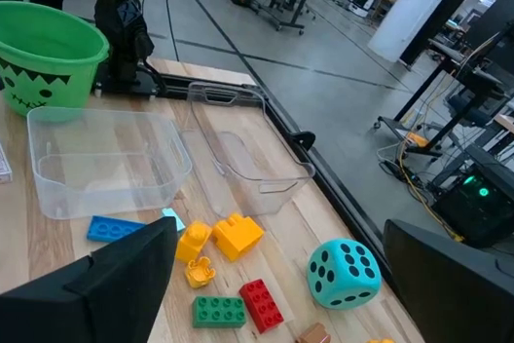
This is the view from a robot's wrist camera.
Which way should I push the cyan die at 344,277 to get it farther from the blue brick at 108,229: left or right, from the camera's view?
Answer: right
Sweeping your eyes across the image from left to right, which do you reach first, the cyan die at 344,277 or the blue brick at 108,229?
Answer: the blue brick
